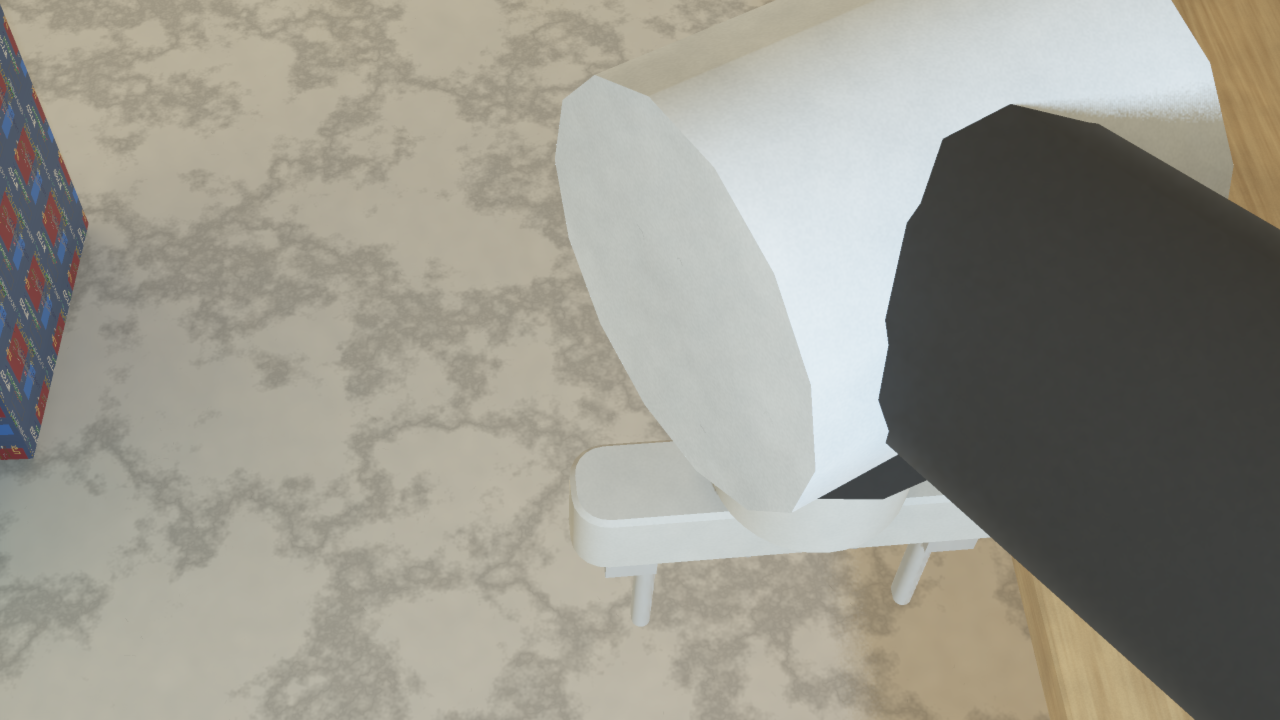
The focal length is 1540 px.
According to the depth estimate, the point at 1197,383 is 26 centimeters from the camera.
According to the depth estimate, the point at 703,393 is 35 centimeters from the camera.
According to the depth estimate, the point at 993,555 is 150 centimeters from the camera.
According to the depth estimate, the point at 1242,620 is 25 centimeters from the camera.
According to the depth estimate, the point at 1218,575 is 25 centimeters from the camera.
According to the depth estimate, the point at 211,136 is 187 centimeters from the camera.
